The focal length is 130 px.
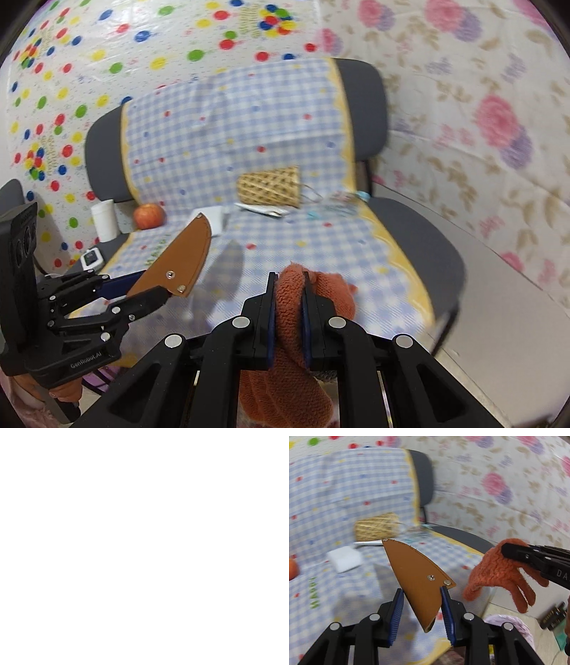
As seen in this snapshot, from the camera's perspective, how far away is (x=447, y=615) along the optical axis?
0.085 metres

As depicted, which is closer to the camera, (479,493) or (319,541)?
(319,541)

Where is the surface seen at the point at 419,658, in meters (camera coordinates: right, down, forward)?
(-0.013, 0.180, 0.171)

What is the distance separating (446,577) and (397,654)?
0.145 m

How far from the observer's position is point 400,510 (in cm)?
49.6

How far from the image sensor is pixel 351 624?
0.157m

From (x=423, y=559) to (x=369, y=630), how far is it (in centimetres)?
10.9

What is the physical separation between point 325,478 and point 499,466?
0.670 metres

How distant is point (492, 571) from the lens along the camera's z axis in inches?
6.80

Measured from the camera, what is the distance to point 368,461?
35.9cm

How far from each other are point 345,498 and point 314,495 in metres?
0.104

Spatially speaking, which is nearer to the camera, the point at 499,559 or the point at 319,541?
the point at 499,559

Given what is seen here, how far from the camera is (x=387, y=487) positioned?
0.425m

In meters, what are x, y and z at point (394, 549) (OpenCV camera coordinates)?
(-0.044, -0.001, 0.165)

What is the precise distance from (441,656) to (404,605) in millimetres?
164

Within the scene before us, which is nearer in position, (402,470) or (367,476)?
(367,476)

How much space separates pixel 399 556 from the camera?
0.153 metres

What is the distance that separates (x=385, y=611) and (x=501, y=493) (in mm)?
639

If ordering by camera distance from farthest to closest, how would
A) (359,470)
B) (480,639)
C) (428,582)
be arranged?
(359,470) → (428,582) → (480,639)

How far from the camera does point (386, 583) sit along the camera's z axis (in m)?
0.245

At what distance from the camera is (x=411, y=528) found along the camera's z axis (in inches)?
20.91

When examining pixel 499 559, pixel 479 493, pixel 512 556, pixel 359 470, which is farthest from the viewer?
pixel 479 493

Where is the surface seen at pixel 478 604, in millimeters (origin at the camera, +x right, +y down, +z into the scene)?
(107, 115, 261)
